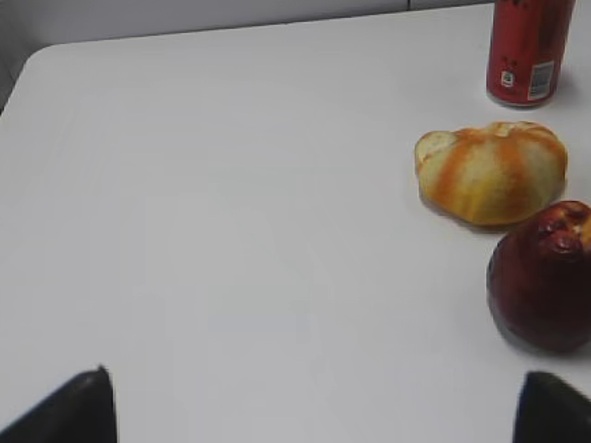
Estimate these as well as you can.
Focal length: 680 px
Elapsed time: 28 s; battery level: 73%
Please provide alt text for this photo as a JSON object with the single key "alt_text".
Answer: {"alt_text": "A white tabletop with several items along its right side, seen between two dark gripper tips."}
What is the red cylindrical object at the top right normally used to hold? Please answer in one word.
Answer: Beverage
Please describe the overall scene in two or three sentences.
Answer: A white table fills most of the view, and its left and central areas are empty. On the right side are a red can, a golden-brown item resembling a bread roll, and a dark red, round item resembling a fruit. Two dark gripper tips are visible at the lower corners.
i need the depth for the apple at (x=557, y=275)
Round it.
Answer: 35 cm
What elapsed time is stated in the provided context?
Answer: 28 s
